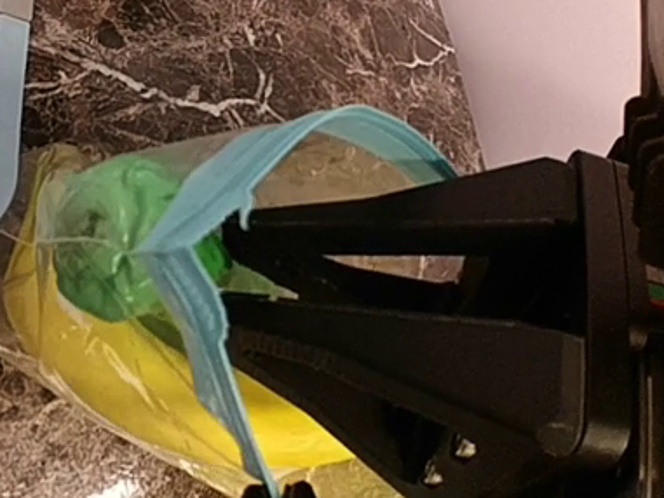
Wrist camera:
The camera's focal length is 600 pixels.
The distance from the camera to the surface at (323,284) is 14.7 cm.
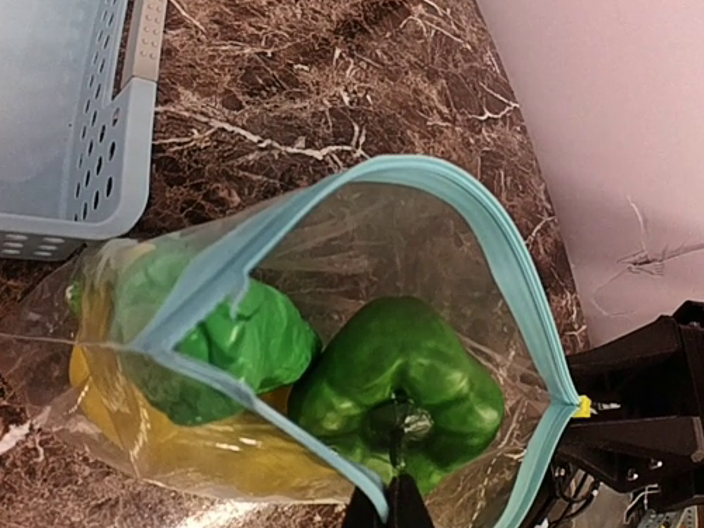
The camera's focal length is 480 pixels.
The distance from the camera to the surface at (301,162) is 33.0 cm.
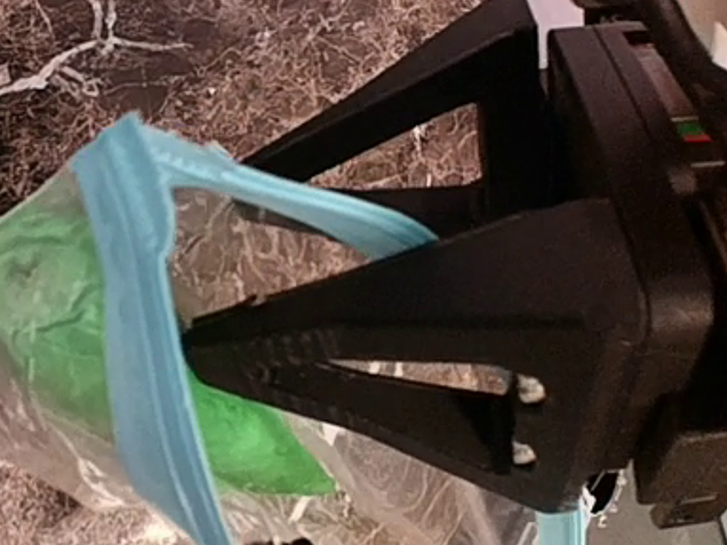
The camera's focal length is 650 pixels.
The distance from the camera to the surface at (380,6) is 43.3 cm.
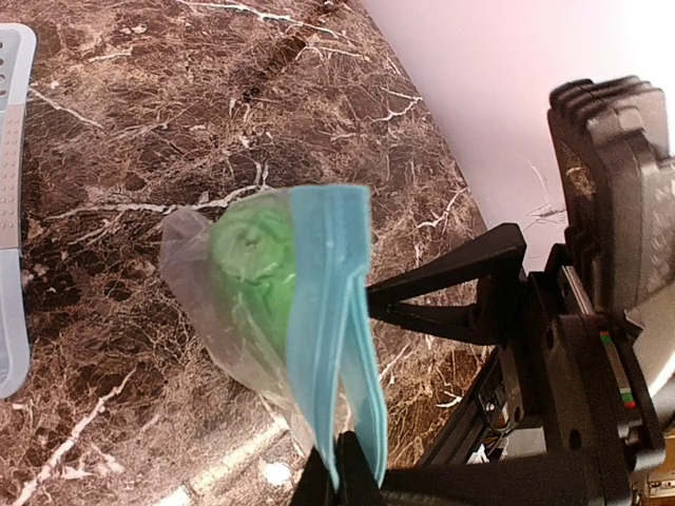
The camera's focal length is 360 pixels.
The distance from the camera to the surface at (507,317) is 16.1 cm.
